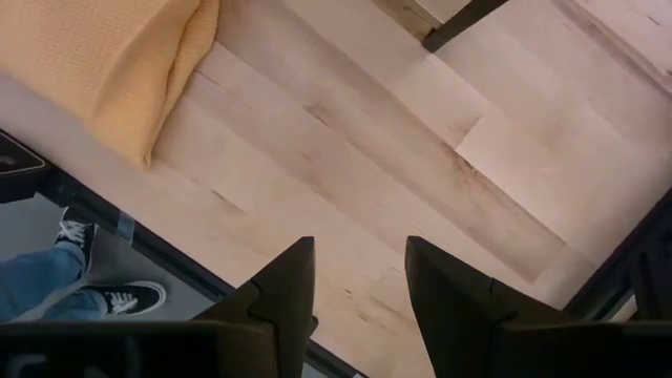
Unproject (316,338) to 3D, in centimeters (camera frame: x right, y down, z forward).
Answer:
(-1.4, 12.4, 28.6)

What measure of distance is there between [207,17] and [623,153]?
33.7 cm

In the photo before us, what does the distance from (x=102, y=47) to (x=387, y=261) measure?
10.28 inches

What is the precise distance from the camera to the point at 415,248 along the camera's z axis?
0.097 meters

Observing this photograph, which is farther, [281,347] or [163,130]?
[163,130]

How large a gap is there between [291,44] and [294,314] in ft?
0.736

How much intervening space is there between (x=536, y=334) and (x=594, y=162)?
11.38 inches

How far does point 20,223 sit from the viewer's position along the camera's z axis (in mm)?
271

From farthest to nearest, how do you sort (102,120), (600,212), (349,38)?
(600,212) → (349,38) → (102,120)

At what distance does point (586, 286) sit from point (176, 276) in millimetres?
340

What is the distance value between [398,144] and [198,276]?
19.1 centimetres

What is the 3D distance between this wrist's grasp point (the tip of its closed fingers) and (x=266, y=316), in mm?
55

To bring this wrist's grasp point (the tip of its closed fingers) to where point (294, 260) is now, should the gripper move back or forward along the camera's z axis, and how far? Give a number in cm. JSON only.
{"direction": "back", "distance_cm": 2.4}

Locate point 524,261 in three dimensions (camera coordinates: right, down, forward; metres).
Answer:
(0.159, 0.059, 0.282)

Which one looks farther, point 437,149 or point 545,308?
point 437,149

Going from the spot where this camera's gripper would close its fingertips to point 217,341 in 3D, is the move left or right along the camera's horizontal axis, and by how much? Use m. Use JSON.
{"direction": "left", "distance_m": 0.023}

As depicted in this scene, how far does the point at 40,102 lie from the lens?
0.249 meters

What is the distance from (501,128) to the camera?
264 mm

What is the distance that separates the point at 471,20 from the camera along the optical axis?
182 mm

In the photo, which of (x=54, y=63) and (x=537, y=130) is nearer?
(x=54, y=63)

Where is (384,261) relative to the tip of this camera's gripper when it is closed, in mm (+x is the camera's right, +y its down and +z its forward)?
(31, 39, 168)

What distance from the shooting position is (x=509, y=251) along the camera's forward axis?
0.280m

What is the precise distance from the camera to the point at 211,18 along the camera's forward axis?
0.240 meters

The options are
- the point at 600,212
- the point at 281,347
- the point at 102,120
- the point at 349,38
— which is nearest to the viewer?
the point at 281,347

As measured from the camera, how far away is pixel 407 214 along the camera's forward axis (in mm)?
272

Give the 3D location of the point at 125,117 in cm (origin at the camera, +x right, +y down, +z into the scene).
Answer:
(-13.9, -5.0, 22.5)

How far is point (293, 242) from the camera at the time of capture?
27.3 centimetres
